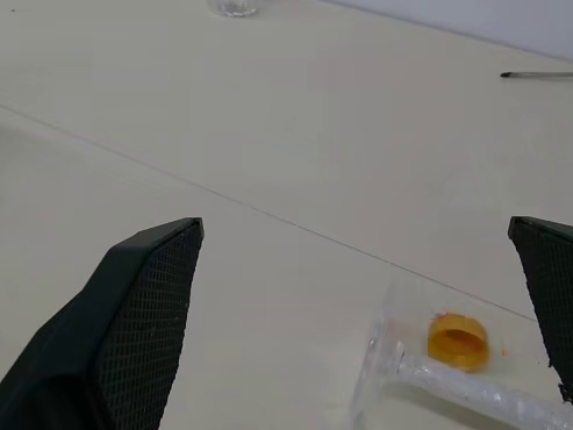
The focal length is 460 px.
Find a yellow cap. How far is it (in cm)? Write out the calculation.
Position in the image: (456, 337)
Edges: (427, 331), (488, 351)
Apparent size = sqrt((488 - 427)^2 + (351 - 331)^2) = 64 px
Actual size: about 3.4 cm
Distance from the camera = focal length * actual size / apparent size = 460 * 3.4 / 64 = 24.4 cm
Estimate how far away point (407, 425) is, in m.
0.216
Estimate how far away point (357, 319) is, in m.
0.258
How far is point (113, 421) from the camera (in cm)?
6.0
